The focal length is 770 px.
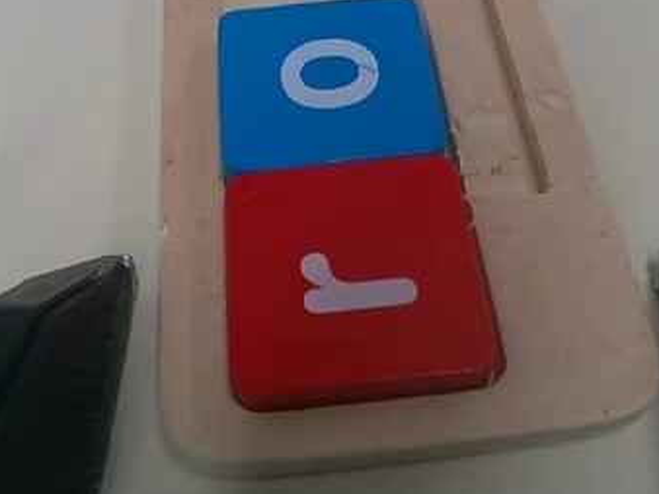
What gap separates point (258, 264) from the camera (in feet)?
0.304

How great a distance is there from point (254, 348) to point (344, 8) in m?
0.054

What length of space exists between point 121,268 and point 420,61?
0.162ft

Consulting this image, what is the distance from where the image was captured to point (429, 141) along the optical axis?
0.325 ft

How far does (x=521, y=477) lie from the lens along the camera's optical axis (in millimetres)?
89

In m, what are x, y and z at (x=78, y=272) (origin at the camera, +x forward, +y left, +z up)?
(0.095, 0.031, -0.003)

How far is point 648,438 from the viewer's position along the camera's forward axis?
91 mm

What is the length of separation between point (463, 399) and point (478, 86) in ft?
0.158

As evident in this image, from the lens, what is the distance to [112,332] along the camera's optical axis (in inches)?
3.73

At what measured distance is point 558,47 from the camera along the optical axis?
120 mm

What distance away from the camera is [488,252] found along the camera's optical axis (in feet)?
0.320

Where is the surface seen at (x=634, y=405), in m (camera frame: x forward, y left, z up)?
(0.090, -0.035, -0.018)

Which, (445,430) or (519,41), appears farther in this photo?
(519,41)

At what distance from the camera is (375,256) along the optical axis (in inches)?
3.62

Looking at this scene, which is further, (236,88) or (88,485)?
(236,88)

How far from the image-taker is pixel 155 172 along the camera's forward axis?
0.376 ft

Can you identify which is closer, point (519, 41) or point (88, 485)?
point (88, 485)

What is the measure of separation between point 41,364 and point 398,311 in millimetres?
39

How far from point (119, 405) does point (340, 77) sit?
0.052 metres

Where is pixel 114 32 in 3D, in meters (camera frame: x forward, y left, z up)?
(0.130, 0.037, 0.037)
